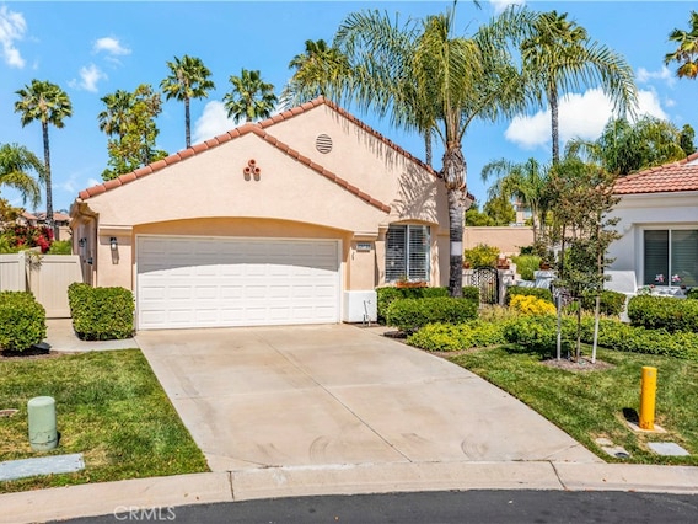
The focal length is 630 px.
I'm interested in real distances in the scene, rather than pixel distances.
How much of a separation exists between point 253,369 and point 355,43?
382 inches

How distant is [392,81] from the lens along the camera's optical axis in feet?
53.2

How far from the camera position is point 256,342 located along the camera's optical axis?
519 inches

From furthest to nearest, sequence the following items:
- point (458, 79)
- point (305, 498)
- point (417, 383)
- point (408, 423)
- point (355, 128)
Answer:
point (355, 128) → point (458, 79) → point (417, 383) → point (408, 423) → point (305, 498)

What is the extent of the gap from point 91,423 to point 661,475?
6467 millimetres

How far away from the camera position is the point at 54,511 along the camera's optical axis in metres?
5.40

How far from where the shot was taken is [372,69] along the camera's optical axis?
16.3 metres

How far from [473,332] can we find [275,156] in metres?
6.22

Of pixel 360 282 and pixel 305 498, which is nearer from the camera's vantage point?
pixel 305 498

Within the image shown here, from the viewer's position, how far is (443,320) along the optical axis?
46.4 ft

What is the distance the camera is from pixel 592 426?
795 cm

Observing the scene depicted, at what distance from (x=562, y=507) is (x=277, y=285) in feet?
35.4

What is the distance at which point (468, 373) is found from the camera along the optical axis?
34.4ft

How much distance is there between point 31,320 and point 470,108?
433 inches

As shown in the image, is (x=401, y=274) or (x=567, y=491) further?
(x=401, y=274)

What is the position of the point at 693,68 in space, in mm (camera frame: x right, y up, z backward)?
(15467, 8684, -28064)

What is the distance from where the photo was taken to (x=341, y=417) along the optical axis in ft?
26.7

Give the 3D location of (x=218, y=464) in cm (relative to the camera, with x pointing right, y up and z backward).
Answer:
(-135, -209, -647)

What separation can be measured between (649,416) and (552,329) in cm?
539

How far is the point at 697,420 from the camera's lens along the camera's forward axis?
8333 millimetres

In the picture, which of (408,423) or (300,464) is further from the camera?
(408,423)

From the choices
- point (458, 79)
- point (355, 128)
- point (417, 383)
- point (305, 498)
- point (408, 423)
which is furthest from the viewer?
point (355, 128)

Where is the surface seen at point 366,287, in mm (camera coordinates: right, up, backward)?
(472, -666, -16561)
